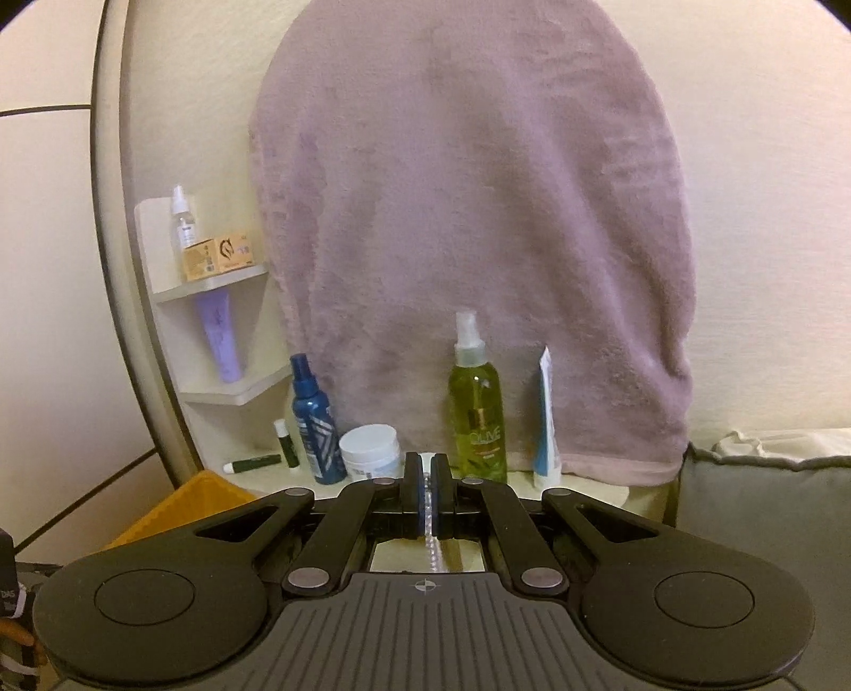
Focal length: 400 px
In reality, the blue spray bottle at (311, 406) is 3.9 centimetres wide.
Looking at the pink fleece cloth at (447, 157) and the blue spray bottle at (311, 406), the one further back is the blue spray bottle.
